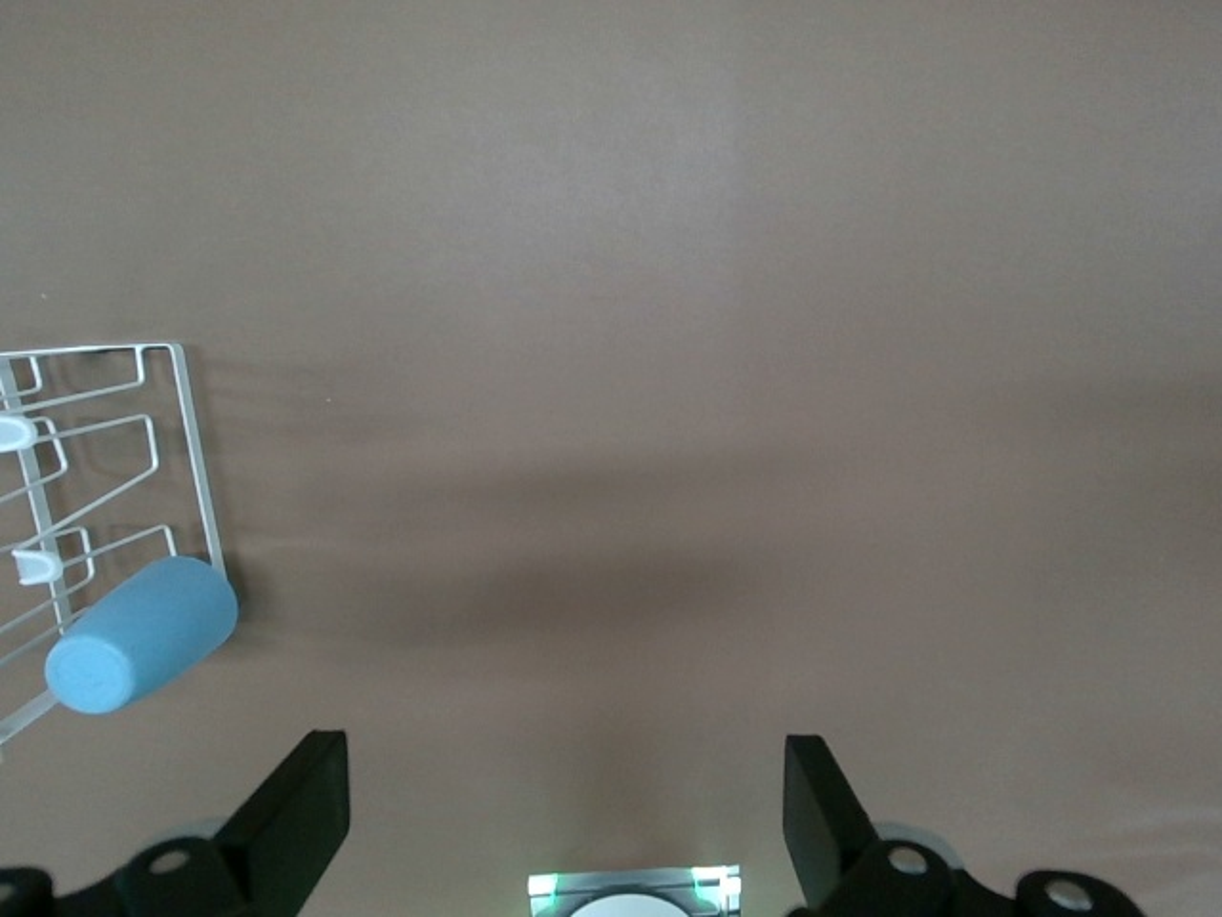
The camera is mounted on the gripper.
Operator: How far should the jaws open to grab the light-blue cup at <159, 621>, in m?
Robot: 0.069 m
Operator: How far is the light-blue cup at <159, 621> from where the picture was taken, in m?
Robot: 0.489 m
